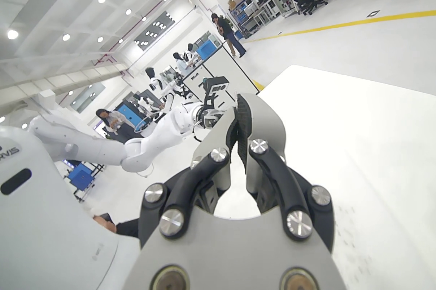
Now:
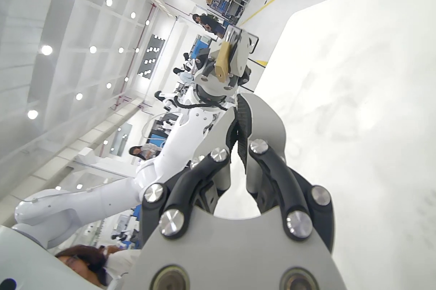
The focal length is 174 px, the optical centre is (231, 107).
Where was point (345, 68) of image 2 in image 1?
[303, 119]
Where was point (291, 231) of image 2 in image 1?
on the gripper
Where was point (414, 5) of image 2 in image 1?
[351, 101]
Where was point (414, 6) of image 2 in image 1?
[350, 101]
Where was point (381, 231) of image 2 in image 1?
hidden
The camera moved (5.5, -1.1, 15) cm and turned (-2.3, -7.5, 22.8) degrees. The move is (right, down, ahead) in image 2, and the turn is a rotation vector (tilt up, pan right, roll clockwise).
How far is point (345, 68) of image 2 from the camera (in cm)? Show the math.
Same point in image 1: (303, 119)
Lens distortion: small
With the camera's turn undone = (303, 119) rotated by (2.3, 7.5, -22.8) degrees = (328, 77)
Disparity in x = 328 - 345 = -17 px
Pixels from centre = 328 - 231 = 97 px
Depth = (focal length · move right - pixels from centre · move ahead) / disparity = (174 · 5.5 - 97 · 15) / (-17) = (957 - 1455) / (-17) = -498 / (-17) = 29.3 cm
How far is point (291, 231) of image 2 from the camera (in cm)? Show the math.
Same point in image 1: it moves with the camera, so can't triangulate
Estimated depth ≈ 5.5 cm
